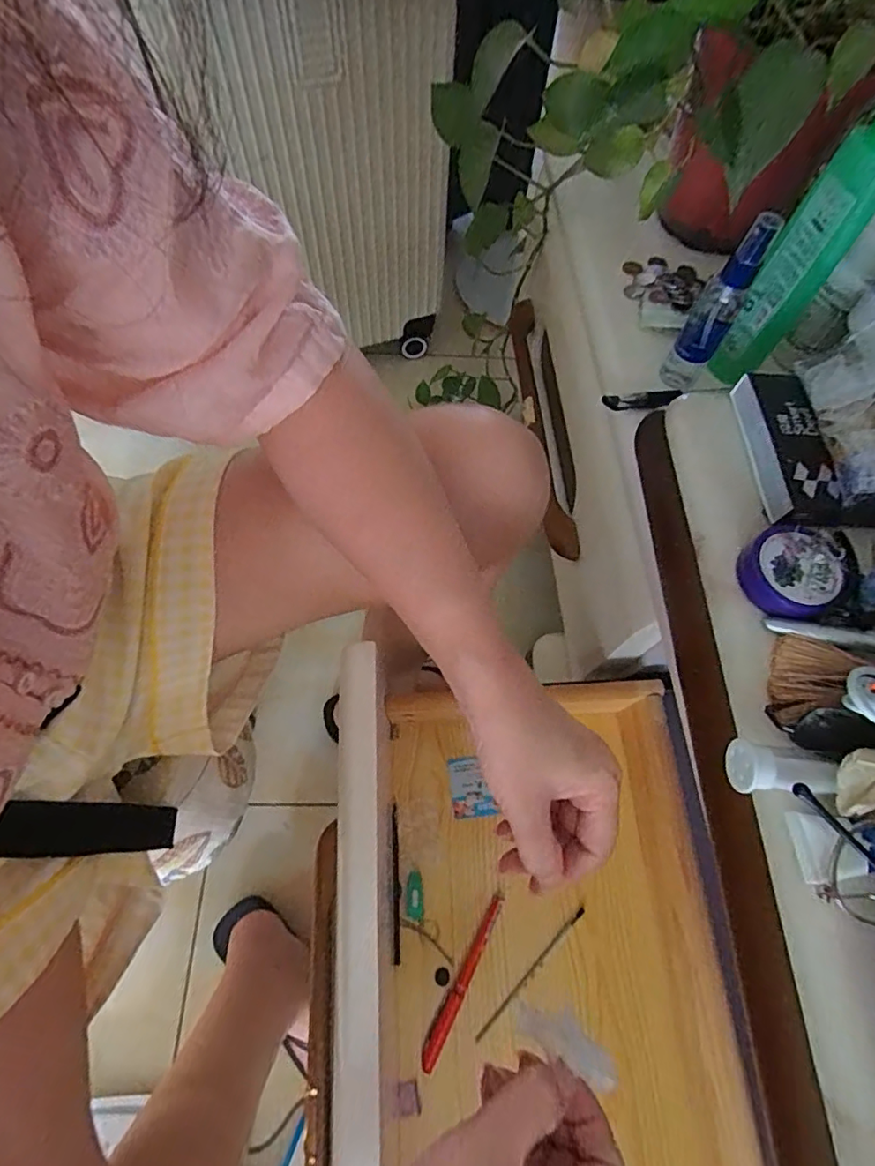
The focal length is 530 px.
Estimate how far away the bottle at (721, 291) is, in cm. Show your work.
Opposite edges: (764, 212), (675, 388)
Physical size across the view ~ 15.3 cm
Size in the image = sqrt((764 - 675)**2 + (388 - 212)**2) = 197 px
Depth = focal length * physical size / size in the image = 530 * 15.3 / 197 = 41.2 cm
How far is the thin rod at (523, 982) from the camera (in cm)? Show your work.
Opposite edges: (584, 906), (475, 1041)
Physical size across the view ~ 14.5 cm
Size in the image = sqrt((584 - 475)**2 + (1041 - 906)**2) = 174 px
Depth = focal length * physical size / size in the image = 530 * 14.5 / 174 = 44.2 cm
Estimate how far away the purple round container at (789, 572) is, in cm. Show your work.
Opposite edges: (735, 572), (857, 572)
Physical size across the view ~ 6.8 cm
Size in the image = 857 - 735 = 122 px
Depth = focal length * physical size / size in the image = 530 * 6.8 / 122 = 29.5 cm
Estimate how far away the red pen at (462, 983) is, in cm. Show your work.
Opposite edges: (499, 891), (422, 1071)
Physical size across the view ~ 16.3 cm
Size in the image = sqrt((499 - 422)**2 + (1071 - 891)**2) = 196 px
Depth = focal length * physical size / size in the image = 530 * 16.3 / 196 = 44.1 cm
